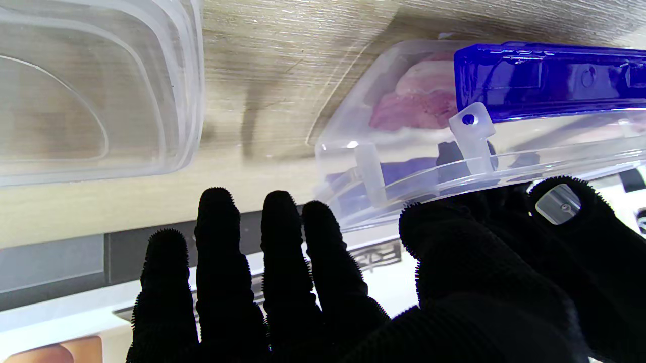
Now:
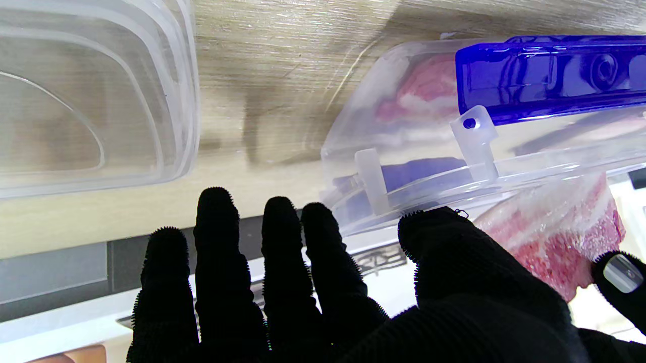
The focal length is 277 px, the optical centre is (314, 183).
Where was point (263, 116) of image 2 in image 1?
[263, 110]
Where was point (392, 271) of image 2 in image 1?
[386, 269]
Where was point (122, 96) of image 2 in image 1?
[129, 86]
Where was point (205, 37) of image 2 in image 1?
[211, 31]
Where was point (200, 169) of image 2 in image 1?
[201, 161]
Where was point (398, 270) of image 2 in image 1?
[392, 267]
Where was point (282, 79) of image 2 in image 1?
[284, 74]
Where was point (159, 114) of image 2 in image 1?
[164, 105]
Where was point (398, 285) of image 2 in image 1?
[394, 282]
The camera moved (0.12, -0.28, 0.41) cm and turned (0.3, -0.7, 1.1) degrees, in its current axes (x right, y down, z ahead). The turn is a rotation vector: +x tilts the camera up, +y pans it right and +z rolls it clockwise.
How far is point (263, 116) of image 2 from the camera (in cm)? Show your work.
In image 1: (263, 110)
Lens distortion: small
Corrected for the turn = (263, 110) rotated by (-0.3, 0.7, -1.1) degrees = (265, 113)
Parallax in y = 113 - 116 = -3 px, too small to triangulate
Depth by eye ≈ 14.8 cm
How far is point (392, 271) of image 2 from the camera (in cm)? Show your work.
In image 1: (386, 269)
Lens distortion: small
Corrected for the turn = (386, 269) rotated by (-0.3, 0.7, -1.1) degrees = (391, 269)
Parallax in y = 269 - 271 = -2 px, too small to triangulate
Depth by eye ≈ 48.7 cm
